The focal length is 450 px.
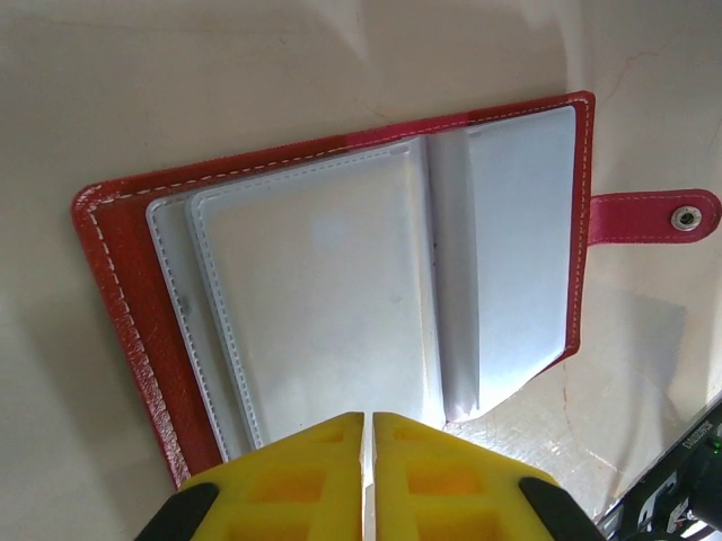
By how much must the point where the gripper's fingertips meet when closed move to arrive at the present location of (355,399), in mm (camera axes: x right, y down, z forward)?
(-3, 0, 24)

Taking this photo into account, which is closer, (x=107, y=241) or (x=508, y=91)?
(x=107, y=241)

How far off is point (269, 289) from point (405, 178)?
0.043m

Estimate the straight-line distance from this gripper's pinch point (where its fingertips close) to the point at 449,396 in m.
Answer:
0.056

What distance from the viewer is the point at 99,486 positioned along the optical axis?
0.094m

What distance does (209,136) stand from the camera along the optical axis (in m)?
0.089

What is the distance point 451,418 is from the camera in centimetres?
14.6

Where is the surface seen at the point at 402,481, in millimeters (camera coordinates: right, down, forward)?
(6, 31, 65)

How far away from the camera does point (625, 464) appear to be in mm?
276

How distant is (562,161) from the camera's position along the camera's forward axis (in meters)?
0.142

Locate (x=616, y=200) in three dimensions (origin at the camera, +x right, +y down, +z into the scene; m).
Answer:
(0.097, -0.027, 0.168)

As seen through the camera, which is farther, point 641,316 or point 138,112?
point 641,316

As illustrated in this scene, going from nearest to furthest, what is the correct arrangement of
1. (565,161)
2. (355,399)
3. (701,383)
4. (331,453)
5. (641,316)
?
(331,453) < (355,399) < (565,161) < (641,316) < (701,383)

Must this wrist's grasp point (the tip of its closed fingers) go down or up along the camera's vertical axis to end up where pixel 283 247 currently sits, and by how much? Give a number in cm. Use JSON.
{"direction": "up", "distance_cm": 4.0}

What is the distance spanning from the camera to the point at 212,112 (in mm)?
88

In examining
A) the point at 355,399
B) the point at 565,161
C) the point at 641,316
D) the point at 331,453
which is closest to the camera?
the point at 331,453

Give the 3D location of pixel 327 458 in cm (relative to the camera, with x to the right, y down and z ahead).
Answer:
(-0.5, 3.0, 7.1)

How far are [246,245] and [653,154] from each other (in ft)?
0.629

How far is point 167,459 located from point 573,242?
0.145 meters

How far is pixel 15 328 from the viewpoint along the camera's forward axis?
0.078m

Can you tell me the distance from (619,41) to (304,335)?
0.156 m

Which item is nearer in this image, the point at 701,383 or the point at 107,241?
the point at 107,241

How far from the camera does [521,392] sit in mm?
182

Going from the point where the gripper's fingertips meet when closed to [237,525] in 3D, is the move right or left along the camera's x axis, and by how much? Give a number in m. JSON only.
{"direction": "left", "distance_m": 0.018}

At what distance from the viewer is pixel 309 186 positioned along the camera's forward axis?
9.6cm

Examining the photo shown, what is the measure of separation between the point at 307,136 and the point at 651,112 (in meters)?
0.163

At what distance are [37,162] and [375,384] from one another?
89mm
